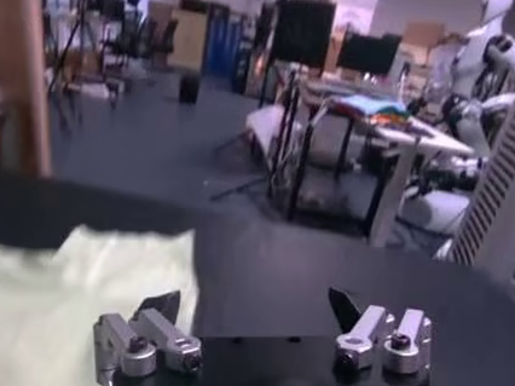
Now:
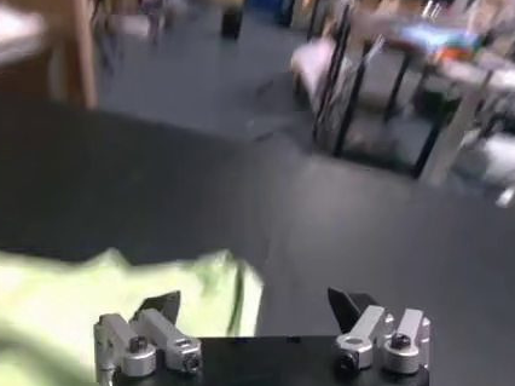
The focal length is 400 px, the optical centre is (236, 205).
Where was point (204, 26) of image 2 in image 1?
[163, 92]
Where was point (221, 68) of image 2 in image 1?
[178, 131]
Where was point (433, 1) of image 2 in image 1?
[370, 73]
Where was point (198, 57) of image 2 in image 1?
[155, 121]
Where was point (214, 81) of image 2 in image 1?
[170, 144]
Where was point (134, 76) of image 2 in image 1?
[89, 141]
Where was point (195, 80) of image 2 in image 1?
[151, 143]
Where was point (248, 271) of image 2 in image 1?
out of view
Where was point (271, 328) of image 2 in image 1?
out of view
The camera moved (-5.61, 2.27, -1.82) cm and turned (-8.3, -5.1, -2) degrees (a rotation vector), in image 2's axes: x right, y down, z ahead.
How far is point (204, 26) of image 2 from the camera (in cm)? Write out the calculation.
In image 1: (163, 92)
Lens distortion: small
Corrected for the turn = (163, 92) rotated by (8.3, 5.1, 2) degrees = (202, 26)
Parallax in x = 202 − 204 = -2 px, too small to triangulate
Depth ≈ 527.8 cm
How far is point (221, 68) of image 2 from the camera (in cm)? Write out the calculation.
In image 1: (178, 131)
Lens distortion: small
Corrected for the turn = (178, 131) rotated by (8.3, 5.1, 2) degrees = (216, 68)
Parallax in x = 216 − 221 = -5 px, too small to triangulate
Depth ≈ 378.7 cm
